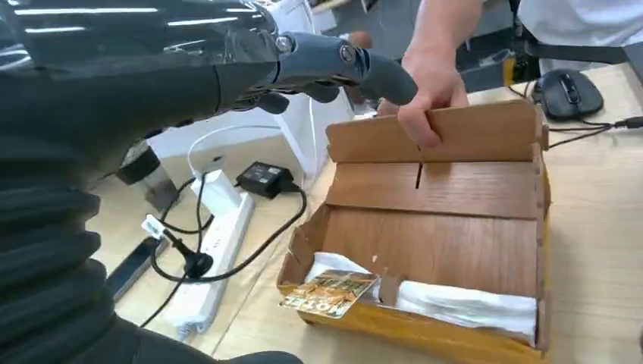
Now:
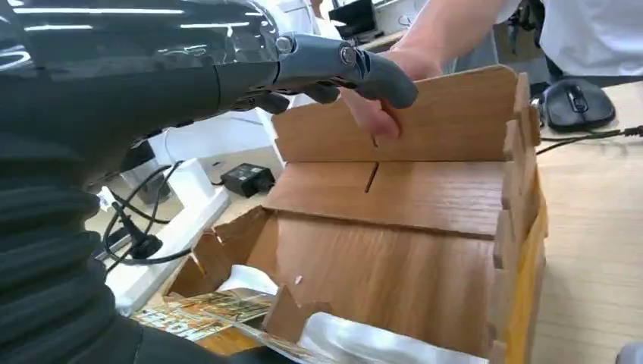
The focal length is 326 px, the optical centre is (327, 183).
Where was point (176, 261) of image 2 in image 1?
[229, 273]
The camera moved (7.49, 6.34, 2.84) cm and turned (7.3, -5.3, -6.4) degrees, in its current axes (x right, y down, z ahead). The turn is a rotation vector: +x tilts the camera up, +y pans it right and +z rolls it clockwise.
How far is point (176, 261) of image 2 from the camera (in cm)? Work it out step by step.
Match in image 1: (229, 273)
Lens distortion: small
With the camera's turn undone = (229, 273) rotated by (-7.3, 5.3, 6.4) degrees = (246, 306)
Shift in x = 246 - 176 = 70 px
Pixels from centre = 246 - 327 = -81 px
Depth = (focal length * move right - pixels from centre * move ahead) / shift = (326 * 7.49 - (-81) * 2.84) / 70 = (2441.74 - (-230.04)) / 70 = 2671.78 / 70 = 38.2 cm
